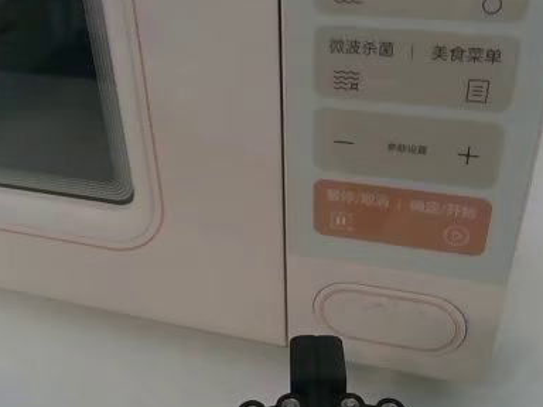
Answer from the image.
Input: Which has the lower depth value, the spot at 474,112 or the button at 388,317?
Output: the spot at 474,112
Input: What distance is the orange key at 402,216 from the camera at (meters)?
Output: 0.188 m
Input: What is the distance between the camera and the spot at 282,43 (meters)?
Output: 0.169 m
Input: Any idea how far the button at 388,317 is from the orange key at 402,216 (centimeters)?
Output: 4.6 cm
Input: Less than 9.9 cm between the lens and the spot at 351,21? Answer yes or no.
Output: no
